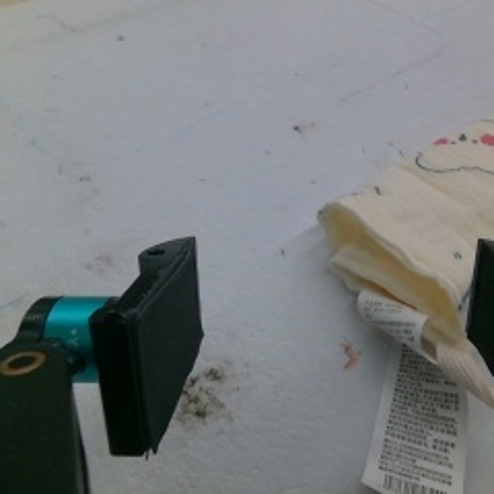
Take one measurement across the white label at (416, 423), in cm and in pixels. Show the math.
Real size ≈ 3.0 cm
Endpoints: (378, 415), (465, 435)
Apparent size = √((465 - 378)² + (435 - 415)²) = 89 px
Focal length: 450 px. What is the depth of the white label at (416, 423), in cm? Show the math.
Distance = focal length · real size / apparent size = 450 · 3.0 / 89 = 15.2 cm
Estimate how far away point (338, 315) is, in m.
0.178
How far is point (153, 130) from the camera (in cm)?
24.5
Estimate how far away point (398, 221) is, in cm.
17.1
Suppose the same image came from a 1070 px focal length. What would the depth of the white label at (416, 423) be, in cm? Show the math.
Distance = focal length · real size / apparent size = 1070 · 3.0 / 89 = 36.1 cm
